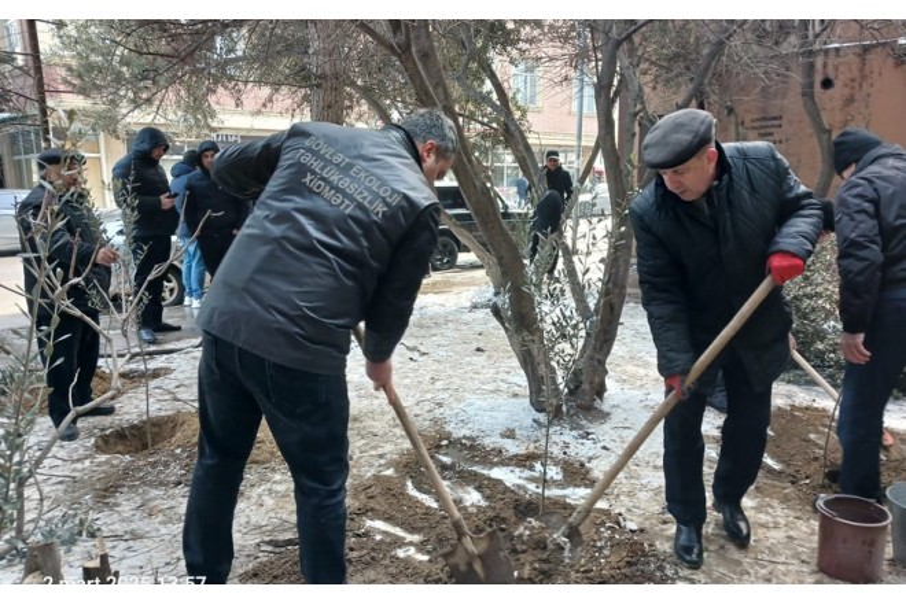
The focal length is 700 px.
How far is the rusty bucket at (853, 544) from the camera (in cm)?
255.3
